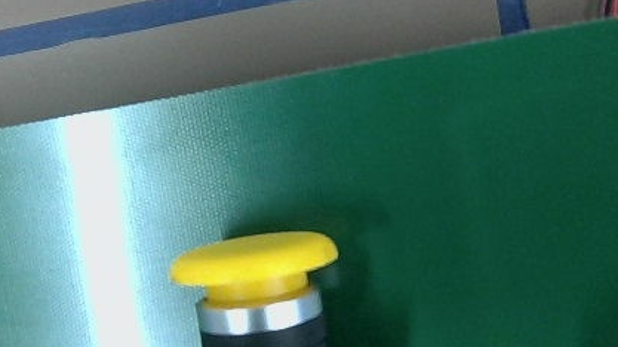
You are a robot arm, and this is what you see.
how long is the thing, the yellow button located at (261,269)
I'd guess 1.5 inches.
